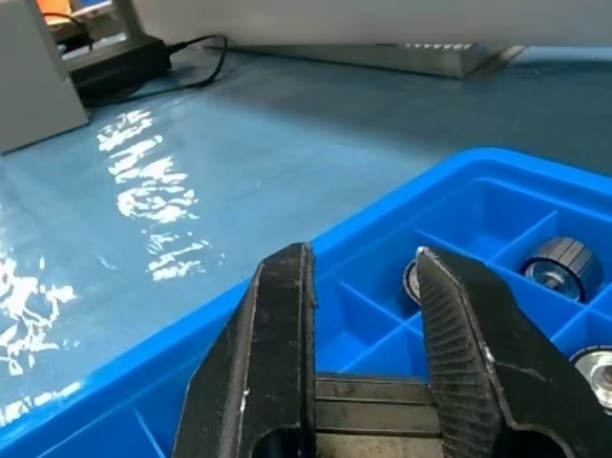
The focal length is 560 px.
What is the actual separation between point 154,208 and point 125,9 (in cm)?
71.9

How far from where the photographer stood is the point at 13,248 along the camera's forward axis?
475 mm

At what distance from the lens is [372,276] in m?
0.285

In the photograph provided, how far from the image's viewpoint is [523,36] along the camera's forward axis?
1.840ft

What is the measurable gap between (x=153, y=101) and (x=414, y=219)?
0.561 m

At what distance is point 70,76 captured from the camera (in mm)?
706

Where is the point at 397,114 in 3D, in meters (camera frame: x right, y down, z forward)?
(0.088, -0.110, 0.538)

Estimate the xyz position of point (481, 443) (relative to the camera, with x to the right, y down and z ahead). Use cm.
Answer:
(2.1, 2.6, 6.7)

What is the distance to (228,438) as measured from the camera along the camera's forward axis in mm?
60

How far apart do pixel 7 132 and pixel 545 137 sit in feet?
2.052

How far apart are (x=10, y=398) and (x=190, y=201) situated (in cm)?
21.3

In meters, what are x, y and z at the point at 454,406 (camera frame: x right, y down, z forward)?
(0.021, 0.025, 0.078)

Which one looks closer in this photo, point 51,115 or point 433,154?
point 433,154

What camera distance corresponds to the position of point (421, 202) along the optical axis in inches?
11.59

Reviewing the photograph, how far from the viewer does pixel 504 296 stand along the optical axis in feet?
0.268

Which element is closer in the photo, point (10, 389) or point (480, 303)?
point (480, 303)

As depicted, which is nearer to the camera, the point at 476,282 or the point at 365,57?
the point at 476,282

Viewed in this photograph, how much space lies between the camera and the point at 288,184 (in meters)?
0.464

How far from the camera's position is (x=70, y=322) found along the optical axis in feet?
1.200

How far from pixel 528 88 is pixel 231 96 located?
355 millimetres

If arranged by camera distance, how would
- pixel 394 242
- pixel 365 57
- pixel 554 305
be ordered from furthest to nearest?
pixel 365 57 → pixel 394 242 → pixel 554 305

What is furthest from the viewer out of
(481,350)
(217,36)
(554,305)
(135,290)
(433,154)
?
(217,36)

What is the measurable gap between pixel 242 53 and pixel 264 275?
0.831 meters
